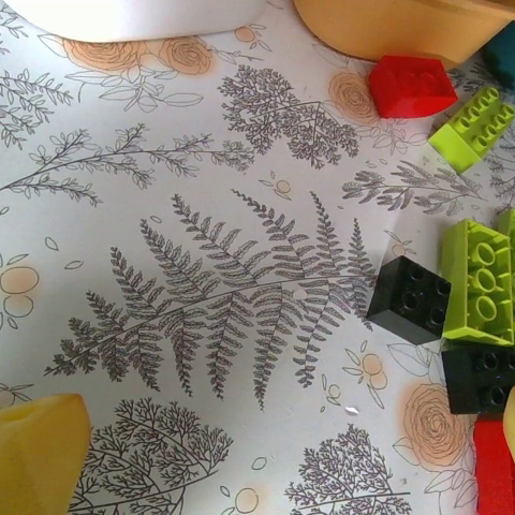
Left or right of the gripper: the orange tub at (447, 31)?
right

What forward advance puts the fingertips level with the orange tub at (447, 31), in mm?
217

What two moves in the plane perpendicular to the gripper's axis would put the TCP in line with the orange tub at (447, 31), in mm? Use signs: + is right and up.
95, 86

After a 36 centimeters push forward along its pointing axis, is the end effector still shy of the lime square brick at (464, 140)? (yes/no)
no

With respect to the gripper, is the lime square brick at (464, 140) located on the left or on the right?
right

